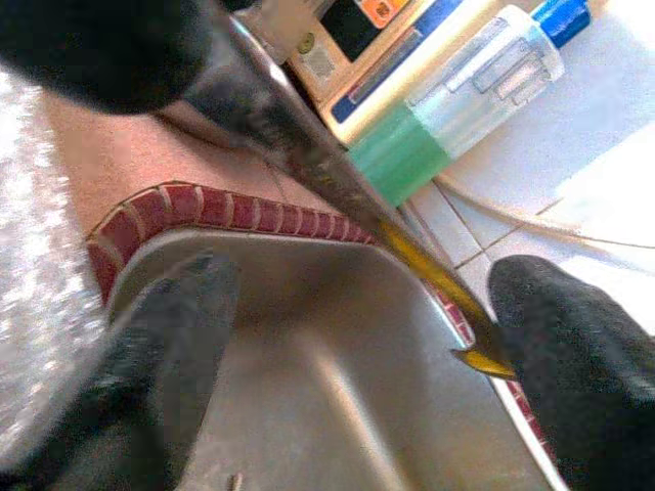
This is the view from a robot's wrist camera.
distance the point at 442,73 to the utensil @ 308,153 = 0.264 metres
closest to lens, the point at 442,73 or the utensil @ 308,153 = The utensil @ 308,153
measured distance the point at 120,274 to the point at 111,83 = 0.115 metres
